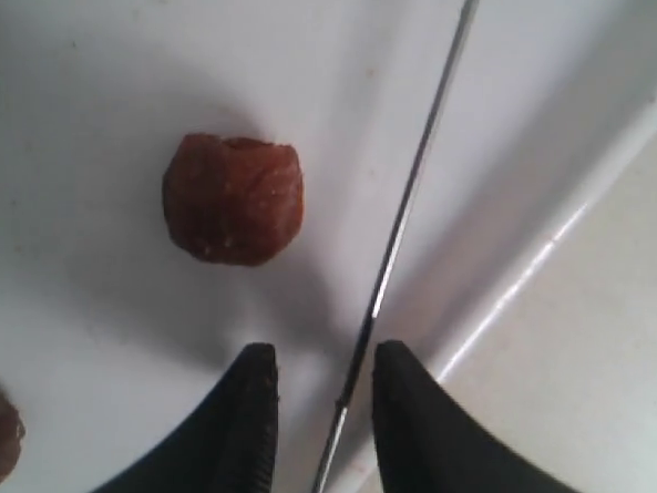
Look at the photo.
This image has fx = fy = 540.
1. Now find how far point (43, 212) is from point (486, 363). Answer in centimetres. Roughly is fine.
11 centimetres
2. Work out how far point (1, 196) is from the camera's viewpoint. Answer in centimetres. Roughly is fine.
11 centimetres
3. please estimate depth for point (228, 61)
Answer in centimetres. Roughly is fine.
11 centimetres
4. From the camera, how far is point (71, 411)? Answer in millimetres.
129 millimetres
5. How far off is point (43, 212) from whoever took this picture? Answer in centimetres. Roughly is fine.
12 centimetres
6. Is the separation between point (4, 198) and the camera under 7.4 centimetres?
no
